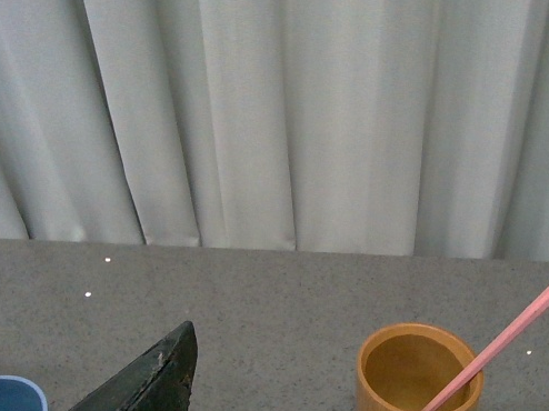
Estimate the straight-line distance from the gripper tips to the blue cup. Tell me briefly. Answer: About 32.3 cm straight-line.
